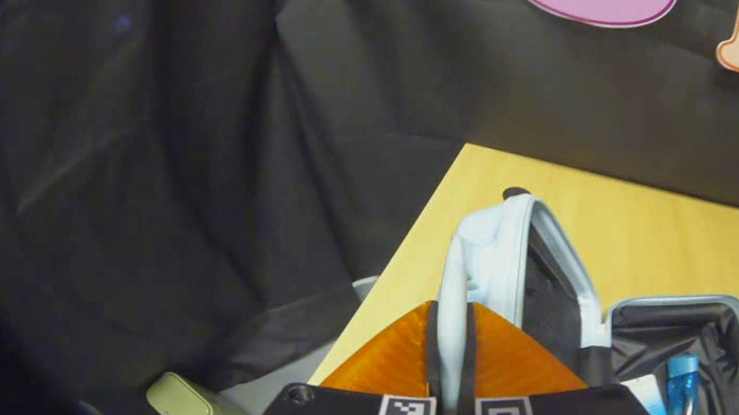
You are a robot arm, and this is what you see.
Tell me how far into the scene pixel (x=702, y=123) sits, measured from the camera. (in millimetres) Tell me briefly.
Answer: About 363 mm.
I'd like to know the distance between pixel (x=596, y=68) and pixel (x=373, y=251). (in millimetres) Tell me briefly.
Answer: About 823 mm, straight-line.
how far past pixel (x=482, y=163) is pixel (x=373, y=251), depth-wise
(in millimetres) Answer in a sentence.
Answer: My estimate is 391 mm.
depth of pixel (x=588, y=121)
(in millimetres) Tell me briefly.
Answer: Approximately 497 mm.
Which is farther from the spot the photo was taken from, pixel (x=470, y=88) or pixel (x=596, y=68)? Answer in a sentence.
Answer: My answer is pixel (x=470, y=88).
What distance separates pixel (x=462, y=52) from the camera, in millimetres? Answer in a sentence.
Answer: That's 506 mm.
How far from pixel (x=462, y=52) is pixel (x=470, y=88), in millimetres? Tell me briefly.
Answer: Close to 83 mm.
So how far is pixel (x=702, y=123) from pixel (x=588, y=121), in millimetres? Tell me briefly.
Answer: roughly 235 mm
